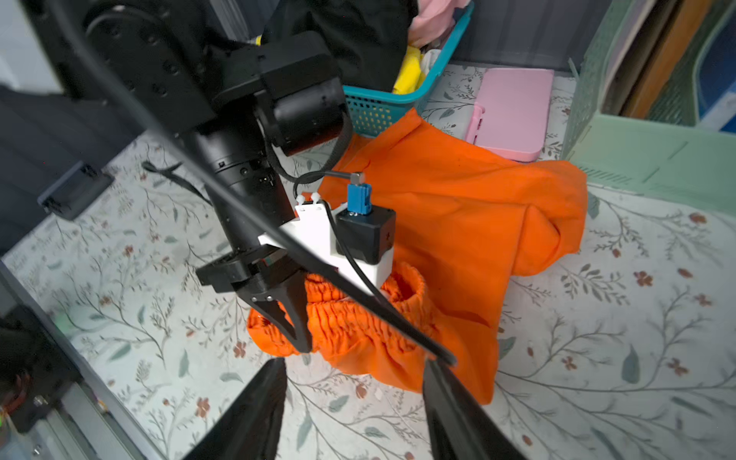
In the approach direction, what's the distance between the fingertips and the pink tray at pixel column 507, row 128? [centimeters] It's 34.5 centimeters.
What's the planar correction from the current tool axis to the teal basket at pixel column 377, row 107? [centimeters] The in-plane displacement from the gripper axis to the teal basket at pixel column 377, row 107 amounts to 2.4 centimeters right and 6.4 centimeters up.
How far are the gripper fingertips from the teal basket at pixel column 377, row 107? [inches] Around 13.7 inches to the teal basket at pixel column 377, row 107.
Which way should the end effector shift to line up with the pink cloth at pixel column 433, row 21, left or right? I'd say right.
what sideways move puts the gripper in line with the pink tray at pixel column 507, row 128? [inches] Best guess: 8.7 inches right.
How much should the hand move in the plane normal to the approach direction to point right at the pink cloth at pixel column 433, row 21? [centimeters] Aligning the claw with the pink cloth at pixel column 433, row 21 in the gripper's own frame takes 10.1 centimeters right and 16.4 centimeters up.
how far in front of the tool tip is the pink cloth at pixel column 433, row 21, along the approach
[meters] That'd be 0.373 meters.
